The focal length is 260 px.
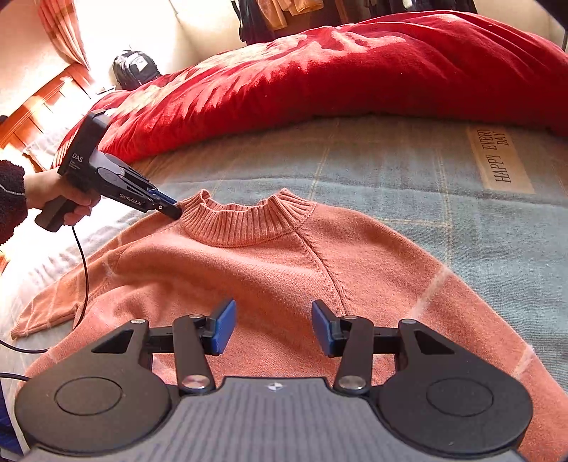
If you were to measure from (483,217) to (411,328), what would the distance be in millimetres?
205

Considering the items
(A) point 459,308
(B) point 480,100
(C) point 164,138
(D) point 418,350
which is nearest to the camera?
(D) point 418,350

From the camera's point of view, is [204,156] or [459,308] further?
[204,156]

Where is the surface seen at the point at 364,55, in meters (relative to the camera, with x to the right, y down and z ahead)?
(0.126, -0.276, 0.299)

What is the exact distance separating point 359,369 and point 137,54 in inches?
83.05

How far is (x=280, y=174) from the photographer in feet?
1.111

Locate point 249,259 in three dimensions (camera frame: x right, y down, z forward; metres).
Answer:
(-0.027, 0.013, 0.248)

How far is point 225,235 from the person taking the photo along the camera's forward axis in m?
0.279

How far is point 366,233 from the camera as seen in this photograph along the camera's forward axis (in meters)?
0.228

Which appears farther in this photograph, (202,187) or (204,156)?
(204,156)

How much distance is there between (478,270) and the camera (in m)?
0.180

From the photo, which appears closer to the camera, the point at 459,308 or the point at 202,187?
the point at 459,308

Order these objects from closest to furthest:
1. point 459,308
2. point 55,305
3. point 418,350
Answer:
point 418,350, point 459,308, point 55,305

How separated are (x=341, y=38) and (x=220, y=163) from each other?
32.0cm

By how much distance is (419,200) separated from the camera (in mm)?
242

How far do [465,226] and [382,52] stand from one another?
27.7cm

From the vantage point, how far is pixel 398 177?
0.880ft

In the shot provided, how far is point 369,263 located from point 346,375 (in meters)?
0.161

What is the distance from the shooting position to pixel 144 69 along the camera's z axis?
1.383 m

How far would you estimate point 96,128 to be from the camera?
0.239 metres

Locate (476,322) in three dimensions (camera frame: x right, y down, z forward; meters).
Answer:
(0.146, 0.057, 0.149)

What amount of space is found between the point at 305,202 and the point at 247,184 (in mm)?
113

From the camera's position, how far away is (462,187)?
231mm
